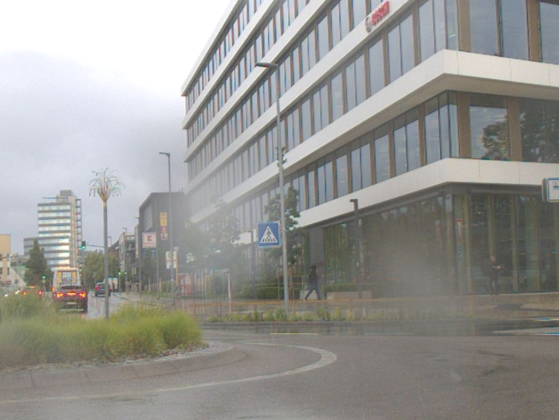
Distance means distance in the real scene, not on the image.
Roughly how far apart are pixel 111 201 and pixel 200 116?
16662 mm

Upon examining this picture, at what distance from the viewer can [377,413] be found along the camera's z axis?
10184 millimetres

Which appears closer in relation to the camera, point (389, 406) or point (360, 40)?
point (389, 406)

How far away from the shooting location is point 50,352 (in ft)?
48.0

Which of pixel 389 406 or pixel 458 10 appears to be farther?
pixel 458 10

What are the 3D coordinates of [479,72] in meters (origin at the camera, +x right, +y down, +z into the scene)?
(8.97, -5.87, 47.67)

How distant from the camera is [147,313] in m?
19.1

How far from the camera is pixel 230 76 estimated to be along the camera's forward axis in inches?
1343

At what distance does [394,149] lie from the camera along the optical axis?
58.0 metres

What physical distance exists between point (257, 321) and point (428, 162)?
22.4 metres

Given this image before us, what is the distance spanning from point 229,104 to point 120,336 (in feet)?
64.4

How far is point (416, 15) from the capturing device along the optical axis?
5113cm

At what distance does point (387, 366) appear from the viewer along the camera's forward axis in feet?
49.6

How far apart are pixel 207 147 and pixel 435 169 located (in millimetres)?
19327

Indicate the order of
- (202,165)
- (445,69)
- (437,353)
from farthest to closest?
(445,69)
(202,165)
(437,353)

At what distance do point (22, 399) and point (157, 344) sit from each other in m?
2.31

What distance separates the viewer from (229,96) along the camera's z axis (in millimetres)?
34087

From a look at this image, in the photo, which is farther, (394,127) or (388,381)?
(394,127)

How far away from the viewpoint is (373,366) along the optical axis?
50.1 ft

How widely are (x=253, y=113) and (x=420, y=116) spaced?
21136 mm

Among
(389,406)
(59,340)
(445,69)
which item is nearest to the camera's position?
(389,406)

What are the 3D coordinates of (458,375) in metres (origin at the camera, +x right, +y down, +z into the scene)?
(2.32, 2.05, 13.70)

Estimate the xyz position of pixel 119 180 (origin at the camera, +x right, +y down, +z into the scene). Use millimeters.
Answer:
(-2749, -495, 17772)
